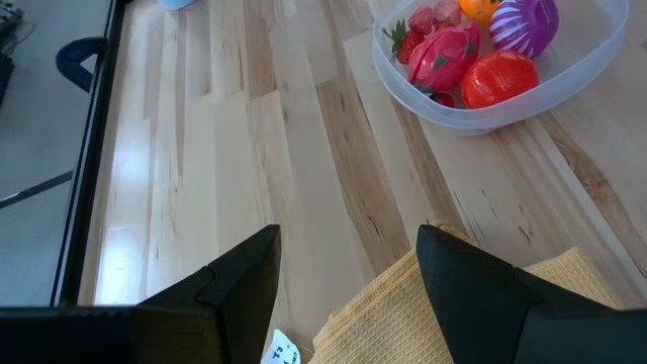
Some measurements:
Determine whether the produce @ (501, 75) lies to the right or left of the gripper in image coordinates.
Right.
Going from the produce @ (501, 75) to the yellow cloth @ (382, 330), what are the camera-frame left/right, up/down and forward/back distances? In inches, please.
Left by 4.0 inches, then down by 7.2 inches, then back by 1.6 inches.
